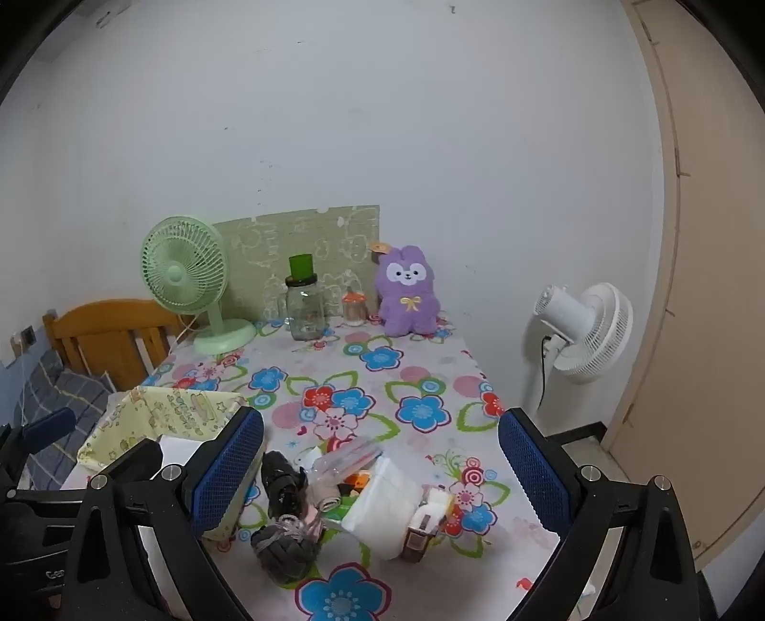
Nudge the purple plush rabbit a little leftward in the picture: are the white floor fan seen at <593, 326> and the purple plush rabbit then further apart or closer together? further apart
Starting at the purple plush rabbit and applying the offset to the green desk fan seen at <184, 263> twice, on which side of the green desk fan seen at <184, 263> do you land, right or left? left
Which direction, left or right in the image, do you nudge the white floor fan seen at <593, 326> to move it nearer the green desk fan seen at <184, 263>? left
